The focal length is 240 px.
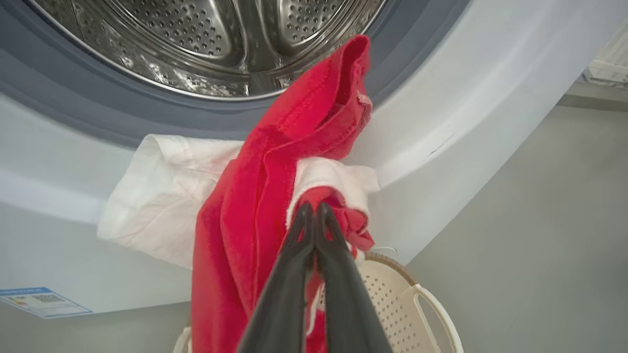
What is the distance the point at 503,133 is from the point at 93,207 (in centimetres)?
40.9

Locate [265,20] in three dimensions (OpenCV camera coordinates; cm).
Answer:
(-9.6, -31.9, 44.4)

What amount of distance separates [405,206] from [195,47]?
50.5 centimetres

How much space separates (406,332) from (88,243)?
16.44 inches

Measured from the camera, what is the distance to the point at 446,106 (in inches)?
8.35

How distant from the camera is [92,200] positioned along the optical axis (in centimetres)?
21.7

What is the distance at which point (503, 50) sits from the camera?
7.10 inches

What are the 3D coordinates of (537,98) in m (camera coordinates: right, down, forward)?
(0.203, -0.082, 0.211)

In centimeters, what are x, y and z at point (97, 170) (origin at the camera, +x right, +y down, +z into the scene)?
(-18.9, -1.5, 19.9)

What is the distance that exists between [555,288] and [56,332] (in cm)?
98.2

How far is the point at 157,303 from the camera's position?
409 millimetres

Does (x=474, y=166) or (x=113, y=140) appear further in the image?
(x=474, y=166)

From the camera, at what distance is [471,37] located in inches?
6.87

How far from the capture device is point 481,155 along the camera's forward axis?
0.844ft

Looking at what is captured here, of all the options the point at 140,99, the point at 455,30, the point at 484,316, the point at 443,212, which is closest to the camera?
the point at 455,30

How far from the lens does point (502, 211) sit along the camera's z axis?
0.647m

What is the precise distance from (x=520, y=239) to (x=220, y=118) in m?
0.728

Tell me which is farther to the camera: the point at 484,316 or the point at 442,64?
the point at 484,316

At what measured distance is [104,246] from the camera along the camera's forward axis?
250 millimetres

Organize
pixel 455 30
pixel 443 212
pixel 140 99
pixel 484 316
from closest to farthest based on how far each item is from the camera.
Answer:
pixel 455 30 < pixel 140 99 < pixel 443 212 < pixel 484 316

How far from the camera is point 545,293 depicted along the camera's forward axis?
0.495 meters

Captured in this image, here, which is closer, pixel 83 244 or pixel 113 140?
pixel 113 140

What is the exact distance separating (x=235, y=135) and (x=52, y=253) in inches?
9.57
